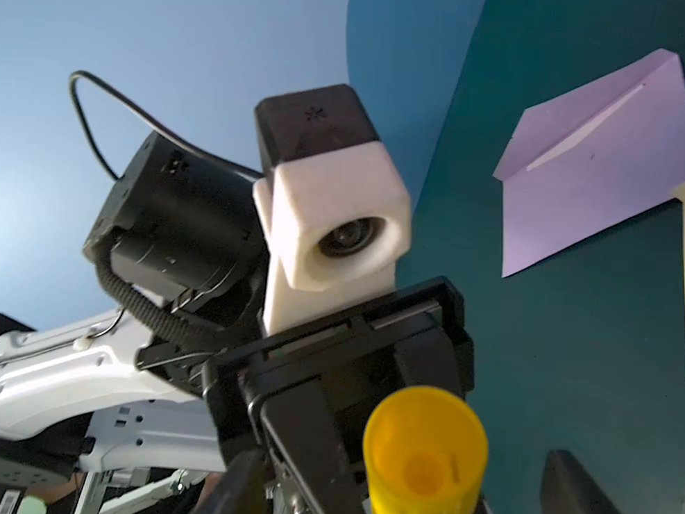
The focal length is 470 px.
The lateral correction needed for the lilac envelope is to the right.
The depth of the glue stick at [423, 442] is 9.9 cm.
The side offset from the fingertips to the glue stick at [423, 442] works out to 0.2 cm right.
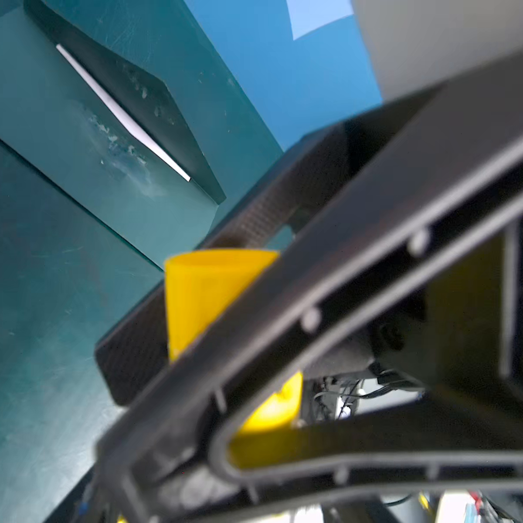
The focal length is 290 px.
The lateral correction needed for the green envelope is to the left.
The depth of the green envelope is 20.5 cm.
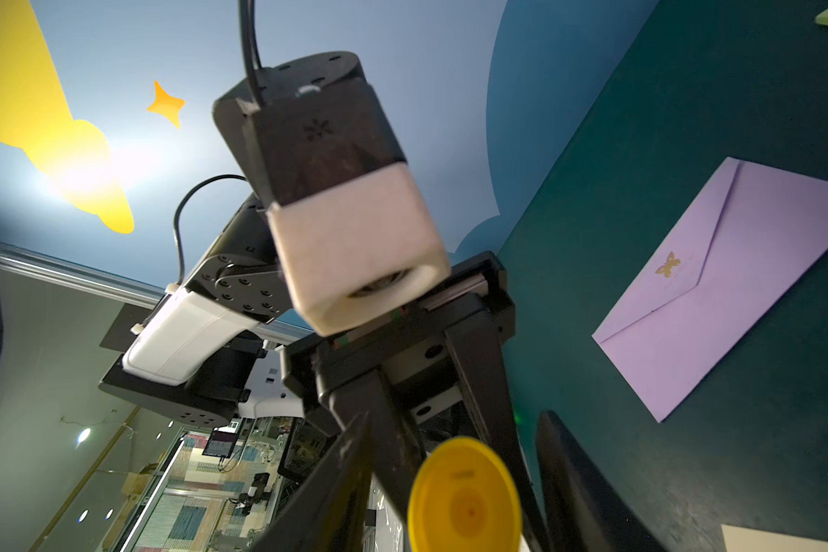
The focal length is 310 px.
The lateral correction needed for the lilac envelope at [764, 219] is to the right.
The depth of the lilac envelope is 26.4 cm.
